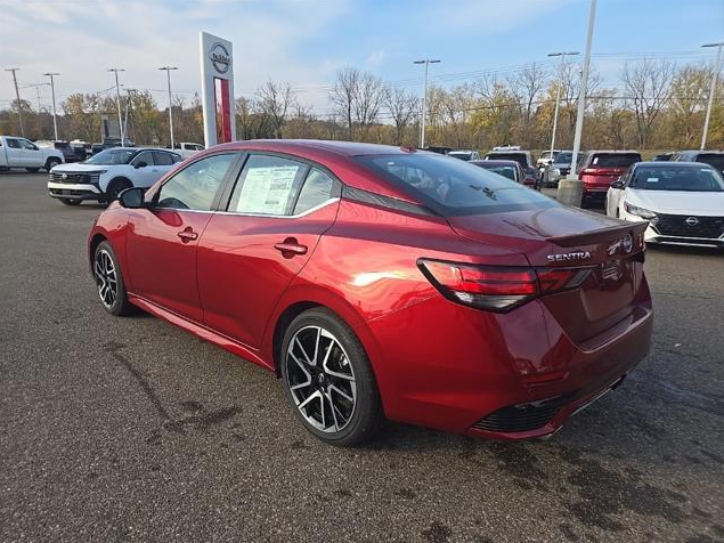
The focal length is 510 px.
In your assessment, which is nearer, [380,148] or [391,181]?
[391,181]

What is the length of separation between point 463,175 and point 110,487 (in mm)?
2584

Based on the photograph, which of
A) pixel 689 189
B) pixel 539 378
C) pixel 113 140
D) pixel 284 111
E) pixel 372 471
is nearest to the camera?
pixel 539 378

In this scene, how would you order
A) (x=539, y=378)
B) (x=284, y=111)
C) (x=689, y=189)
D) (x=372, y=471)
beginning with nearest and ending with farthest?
(x=539, y=378) < (x=372, y=471) < (x=689, y=189) < (x=284, y=111)

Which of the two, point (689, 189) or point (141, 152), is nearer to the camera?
point (689, 189)

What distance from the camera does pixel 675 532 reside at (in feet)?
7.05

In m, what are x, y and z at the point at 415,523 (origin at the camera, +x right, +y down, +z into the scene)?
(0.23, 1.07, 2.20)

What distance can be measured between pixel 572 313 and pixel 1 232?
11421mm

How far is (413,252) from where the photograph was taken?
2289 mm

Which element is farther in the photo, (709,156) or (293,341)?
(709,156)

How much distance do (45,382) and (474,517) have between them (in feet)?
9.53

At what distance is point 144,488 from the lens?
7.82 feet

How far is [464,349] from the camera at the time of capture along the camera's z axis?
2.17 metres

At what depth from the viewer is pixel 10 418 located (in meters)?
2.99

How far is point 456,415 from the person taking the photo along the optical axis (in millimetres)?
2289

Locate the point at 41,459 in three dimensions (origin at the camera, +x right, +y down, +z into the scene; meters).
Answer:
(-1.62, 0.95, 2.60)

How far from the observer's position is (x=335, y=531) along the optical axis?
215cm

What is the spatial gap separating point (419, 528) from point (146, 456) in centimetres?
143

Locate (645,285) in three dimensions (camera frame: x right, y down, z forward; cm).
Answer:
(164, 8, 296)

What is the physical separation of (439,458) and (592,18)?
17.5m

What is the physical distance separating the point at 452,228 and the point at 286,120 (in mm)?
61730

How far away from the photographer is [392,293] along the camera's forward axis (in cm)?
232

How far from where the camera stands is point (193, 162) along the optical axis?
3867mm
